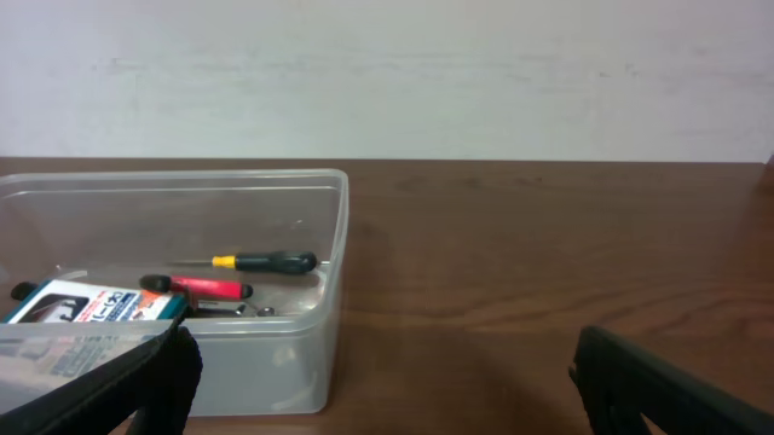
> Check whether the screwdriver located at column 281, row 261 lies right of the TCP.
no
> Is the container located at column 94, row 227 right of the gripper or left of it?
left
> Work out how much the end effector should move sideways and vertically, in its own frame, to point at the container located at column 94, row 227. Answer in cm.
27.0 centimeters left, 8.9 centimeters down
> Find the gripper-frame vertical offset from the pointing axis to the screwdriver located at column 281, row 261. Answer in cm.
12.2 centimeters down
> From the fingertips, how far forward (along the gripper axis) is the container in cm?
about 25.1 centimeters
